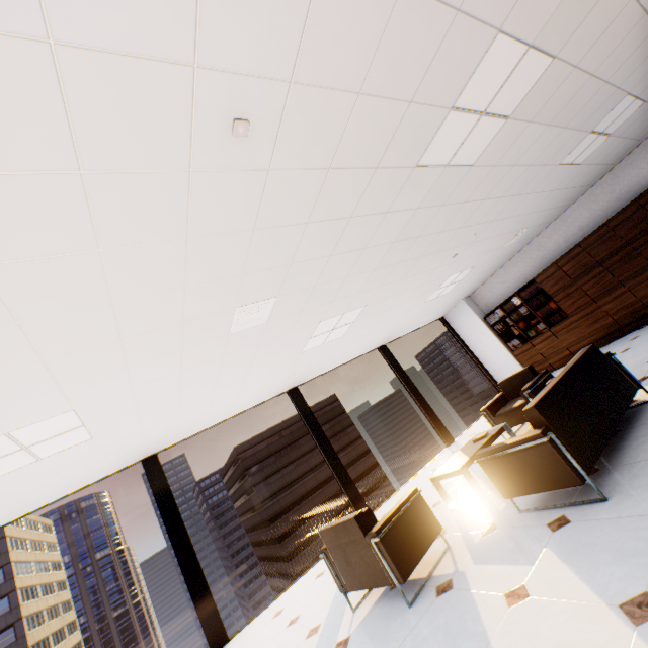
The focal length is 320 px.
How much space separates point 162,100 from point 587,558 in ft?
11.5

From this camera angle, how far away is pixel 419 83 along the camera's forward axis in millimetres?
2162

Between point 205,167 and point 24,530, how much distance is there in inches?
2970

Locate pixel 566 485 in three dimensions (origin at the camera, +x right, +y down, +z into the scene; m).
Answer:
(1.92, 1.28, 2.57)

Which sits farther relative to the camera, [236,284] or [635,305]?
[635,305]

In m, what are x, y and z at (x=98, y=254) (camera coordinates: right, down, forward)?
(-1.32, -0.41, 1.90)

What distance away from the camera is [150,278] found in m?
2.28

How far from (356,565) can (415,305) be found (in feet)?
17.4

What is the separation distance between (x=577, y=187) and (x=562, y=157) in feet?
8.42

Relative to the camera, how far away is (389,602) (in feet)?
9.86

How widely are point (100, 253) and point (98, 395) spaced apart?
189 centimetres

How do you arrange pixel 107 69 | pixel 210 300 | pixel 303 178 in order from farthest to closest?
pixel 210 300
pixel 303 178
pixel 107 69

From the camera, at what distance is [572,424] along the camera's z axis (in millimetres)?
2809

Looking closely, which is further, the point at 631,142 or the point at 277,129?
the point at 631,142

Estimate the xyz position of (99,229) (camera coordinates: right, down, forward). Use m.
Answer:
(-1.23, -0.52, 1.78)

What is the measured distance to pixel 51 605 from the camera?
50562mm

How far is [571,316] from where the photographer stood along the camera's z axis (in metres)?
7.88

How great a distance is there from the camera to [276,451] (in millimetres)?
61500

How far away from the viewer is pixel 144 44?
1260 millimetres

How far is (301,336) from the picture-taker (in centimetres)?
491

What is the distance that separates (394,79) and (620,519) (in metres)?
3.25

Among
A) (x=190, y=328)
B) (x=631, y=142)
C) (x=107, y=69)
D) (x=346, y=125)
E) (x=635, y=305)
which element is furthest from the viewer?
(x=635, y=305)

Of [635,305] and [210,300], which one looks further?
[635,305]
